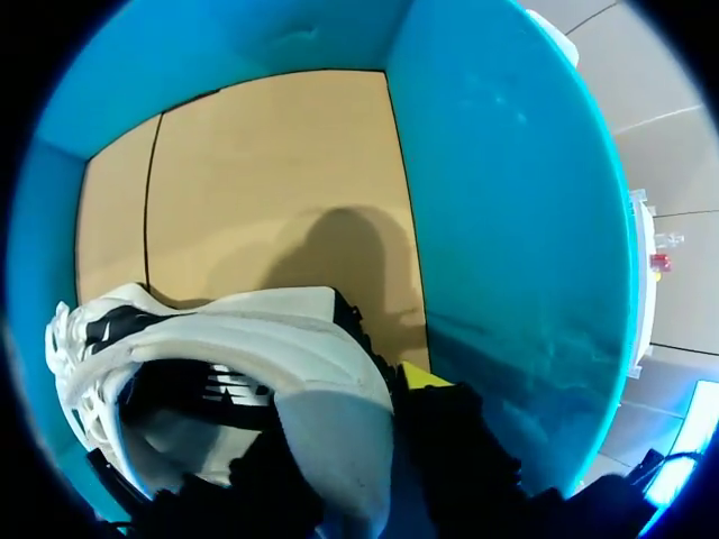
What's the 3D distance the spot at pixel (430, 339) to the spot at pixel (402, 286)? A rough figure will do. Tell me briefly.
Close to 4 cm.

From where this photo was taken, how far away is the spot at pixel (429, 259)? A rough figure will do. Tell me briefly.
About 15 cm.

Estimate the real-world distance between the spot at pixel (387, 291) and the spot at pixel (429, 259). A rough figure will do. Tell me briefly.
Just about 4 cm.

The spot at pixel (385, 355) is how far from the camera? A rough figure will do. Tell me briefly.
Roughly 16 cm.

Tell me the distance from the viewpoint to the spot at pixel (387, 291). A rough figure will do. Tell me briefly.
I'd say 16 cm.

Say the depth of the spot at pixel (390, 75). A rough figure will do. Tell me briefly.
14 cm or so.

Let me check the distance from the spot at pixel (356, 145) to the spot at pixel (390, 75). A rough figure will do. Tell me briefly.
~8 cm

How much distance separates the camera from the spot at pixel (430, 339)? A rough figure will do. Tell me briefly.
It's about 16 cm away.

